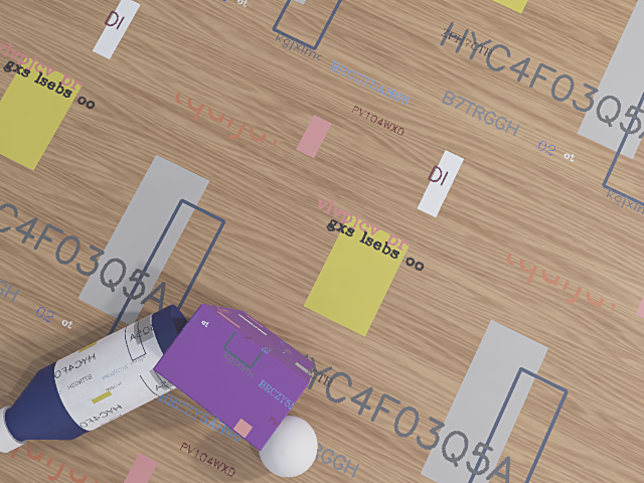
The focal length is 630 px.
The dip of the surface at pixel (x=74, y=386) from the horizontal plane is 6 degrees.
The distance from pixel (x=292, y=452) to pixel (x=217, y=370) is 14.9cm.
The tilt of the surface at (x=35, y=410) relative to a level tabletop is 26 degrees.
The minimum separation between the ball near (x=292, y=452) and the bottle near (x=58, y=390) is 5.9cm.
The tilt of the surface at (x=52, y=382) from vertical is 62 degrees.
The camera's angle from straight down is 8 degrees.
